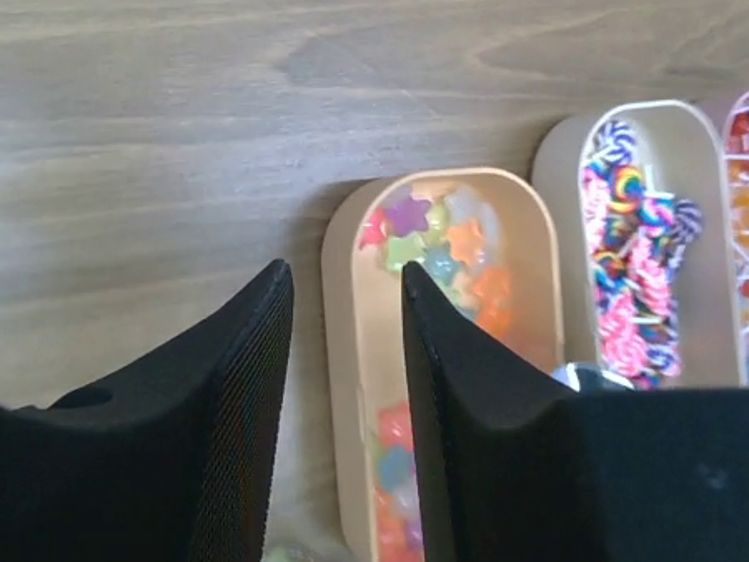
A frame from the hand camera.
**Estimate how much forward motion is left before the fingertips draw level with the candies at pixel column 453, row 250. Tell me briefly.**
Around 10.0 cm forward.

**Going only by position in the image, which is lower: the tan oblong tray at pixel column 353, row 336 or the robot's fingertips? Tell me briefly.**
In the image, the tan oblong tray at pixel column 353, row 336 appears lower than the robot's fingertips.

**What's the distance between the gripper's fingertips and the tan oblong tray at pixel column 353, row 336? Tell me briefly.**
Around 12.0 cm, I'd say.

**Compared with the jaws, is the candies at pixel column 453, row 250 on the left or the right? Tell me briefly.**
Right, judging by the image.

